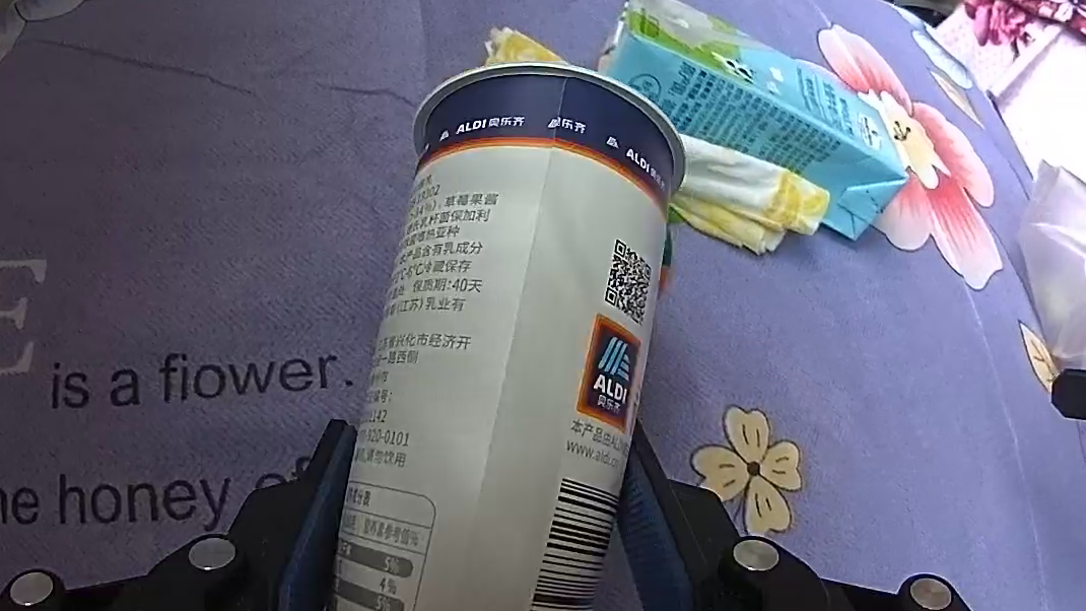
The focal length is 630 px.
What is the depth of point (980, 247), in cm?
24.7
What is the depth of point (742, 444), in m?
0.173
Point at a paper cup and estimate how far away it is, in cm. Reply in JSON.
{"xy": [518, 395], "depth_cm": 9.0}
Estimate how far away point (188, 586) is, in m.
0.068
